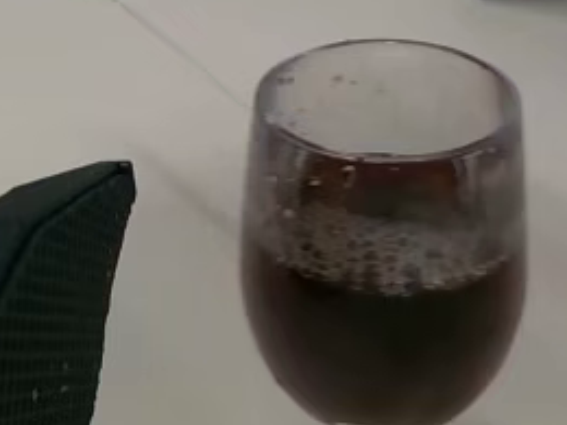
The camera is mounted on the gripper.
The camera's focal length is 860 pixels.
Between the spot at (9,297) and the spot at (94,273), what's closest to the camera?
the spot at (9,297)

Distance from camera: which is greater, the spot at (332,408) or the spot at (27,284)?
the spot at (332,408)

Camera distance of the spot at (42,354)? A rough figure will do.
about 8 cm

What's the camera's distance to the spot at (424,20)? A rough figure will do.
about 66 cm

Tell me how far into the scene the spot at (319,299) sits, measured from the camera. A rough figure will do.
about 19 cm

